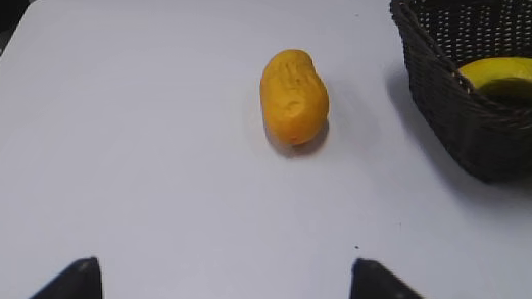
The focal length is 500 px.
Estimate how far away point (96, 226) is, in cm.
43.8
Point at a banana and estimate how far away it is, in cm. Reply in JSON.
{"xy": [504, 78], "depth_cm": 45.2}
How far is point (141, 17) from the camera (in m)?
0.659
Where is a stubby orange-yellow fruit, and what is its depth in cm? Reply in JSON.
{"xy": [294, 98], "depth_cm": 45.0}
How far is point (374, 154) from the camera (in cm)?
46.3
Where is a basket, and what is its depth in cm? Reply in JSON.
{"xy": [458, 115], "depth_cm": 39.6}
